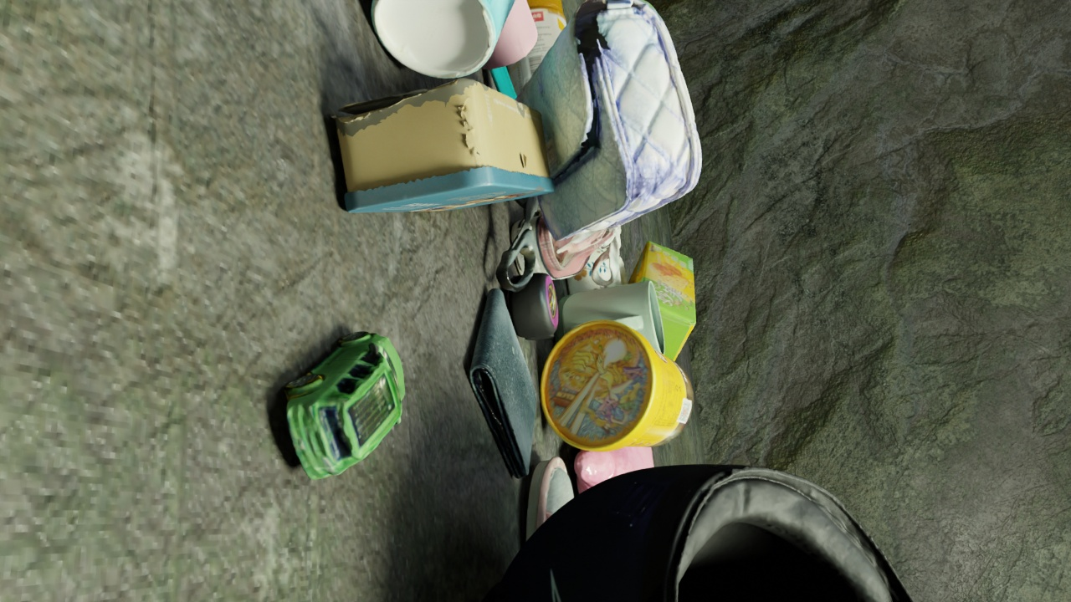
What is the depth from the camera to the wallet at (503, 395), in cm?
60.4
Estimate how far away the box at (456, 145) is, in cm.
46.1
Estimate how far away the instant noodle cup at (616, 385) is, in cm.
72.7
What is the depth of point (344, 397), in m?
0.335
